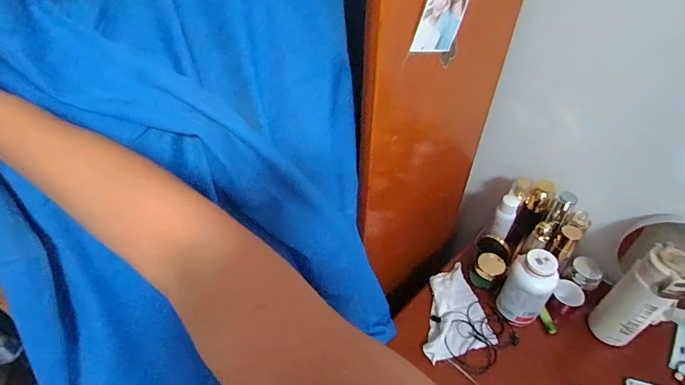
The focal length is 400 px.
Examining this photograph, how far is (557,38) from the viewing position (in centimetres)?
132.6

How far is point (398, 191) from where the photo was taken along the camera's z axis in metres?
1.060

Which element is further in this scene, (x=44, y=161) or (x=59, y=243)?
(x=59, y=243)

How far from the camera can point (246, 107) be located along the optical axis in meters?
0.524

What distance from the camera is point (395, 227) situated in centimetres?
107.8

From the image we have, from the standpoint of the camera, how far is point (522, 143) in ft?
4.431

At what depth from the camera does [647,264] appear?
70.6 centimetres

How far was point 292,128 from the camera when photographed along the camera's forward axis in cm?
55.4

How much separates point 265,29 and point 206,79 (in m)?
0.100

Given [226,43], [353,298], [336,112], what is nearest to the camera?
[226,43]

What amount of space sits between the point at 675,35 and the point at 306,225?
1066 millimetres

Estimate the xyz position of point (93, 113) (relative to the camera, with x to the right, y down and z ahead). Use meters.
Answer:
(-0.269, -0.085, 0.428)

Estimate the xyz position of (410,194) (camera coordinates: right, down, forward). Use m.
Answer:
(0.179, 0.006, 1.046)

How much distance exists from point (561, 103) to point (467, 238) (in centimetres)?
57.7

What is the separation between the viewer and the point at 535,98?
1324 millimetres

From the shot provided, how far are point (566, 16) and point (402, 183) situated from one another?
2.784 ft

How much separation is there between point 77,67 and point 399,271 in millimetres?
848

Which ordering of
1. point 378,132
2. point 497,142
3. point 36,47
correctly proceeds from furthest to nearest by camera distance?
point 497,142 > point 378,132 > point 36,47

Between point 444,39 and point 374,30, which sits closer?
point 374,30

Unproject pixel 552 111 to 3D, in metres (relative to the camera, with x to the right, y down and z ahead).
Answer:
(0.660, -0.255, 1.246)

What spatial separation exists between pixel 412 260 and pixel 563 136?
1.966ft

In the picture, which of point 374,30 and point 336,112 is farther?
point 336,112

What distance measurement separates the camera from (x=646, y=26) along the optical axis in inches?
42.49
